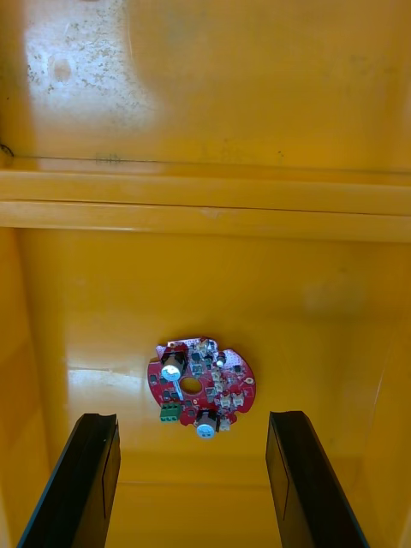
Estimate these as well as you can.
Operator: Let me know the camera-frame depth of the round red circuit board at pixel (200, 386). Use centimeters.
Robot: About 28.6 centimeters.
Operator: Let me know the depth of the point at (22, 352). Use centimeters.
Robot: About 27.2 centimeters.
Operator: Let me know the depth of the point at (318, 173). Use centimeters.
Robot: About 23.3 centimeters.
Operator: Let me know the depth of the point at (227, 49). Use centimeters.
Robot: About 21.1 centimeters.
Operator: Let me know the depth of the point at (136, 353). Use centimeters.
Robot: About 28.5 centimeters.
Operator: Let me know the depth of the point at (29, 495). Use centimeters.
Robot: About 29.0 centimeters.
